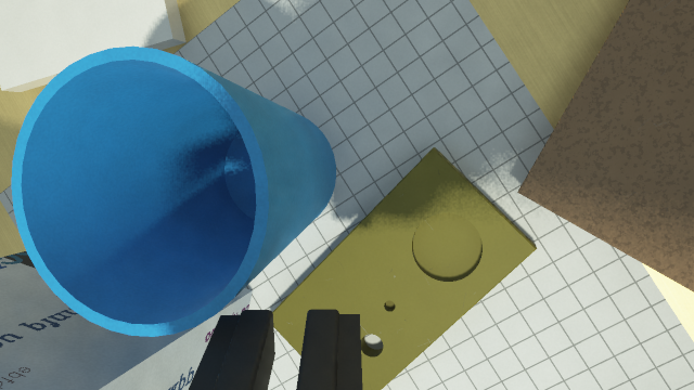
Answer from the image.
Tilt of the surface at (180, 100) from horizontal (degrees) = 84
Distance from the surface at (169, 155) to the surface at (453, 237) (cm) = 10.3
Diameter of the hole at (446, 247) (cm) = 2.5
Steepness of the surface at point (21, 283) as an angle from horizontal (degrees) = 90
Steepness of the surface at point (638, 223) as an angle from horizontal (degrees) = 27
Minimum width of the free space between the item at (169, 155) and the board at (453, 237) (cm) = 1.3
